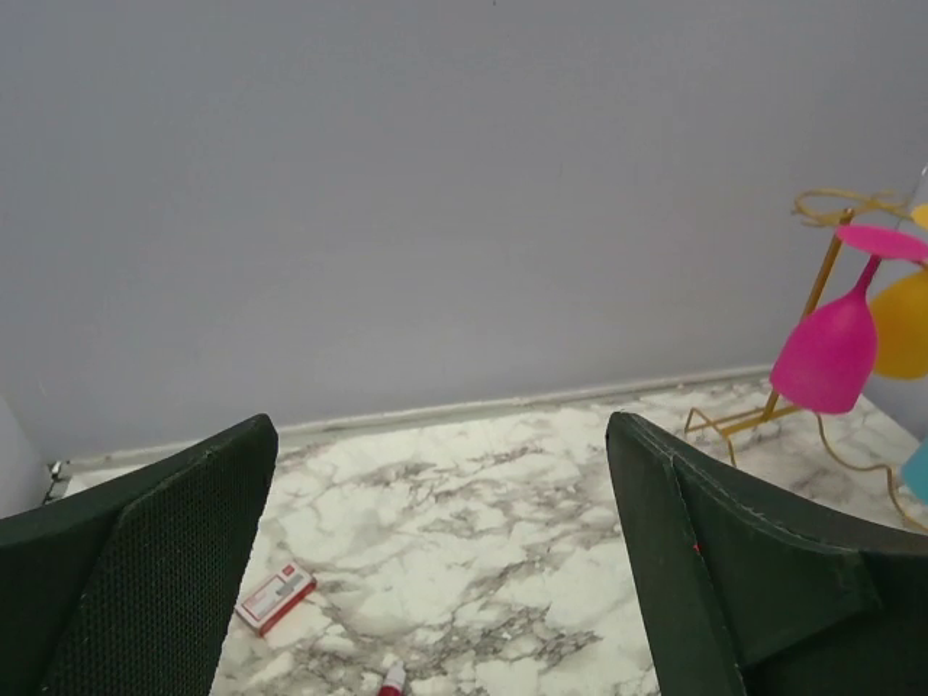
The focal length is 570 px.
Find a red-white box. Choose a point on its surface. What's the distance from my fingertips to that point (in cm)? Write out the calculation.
Where the fingertips would meet: at (441, 426), depth ≈ 14.9 cm
Red-white box: at (263, 608), depth ≈ 53.8 cm
Ahead = object depth - fingertip depth = 53.8 - 14.9 = 38.9 cm
Right of the fingertips ≈ -18.9 cm
Down from the fingertips ≈ 22.2 cm
Total distance = sqrt(ahead^2 + right^2 + down^2) = sqrt(38.9^2 + (-18.9)^2 + 22.2^2) = 48.6 cm
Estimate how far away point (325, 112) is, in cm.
55.8
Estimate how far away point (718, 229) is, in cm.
75.4
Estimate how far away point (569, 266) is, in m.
0.731
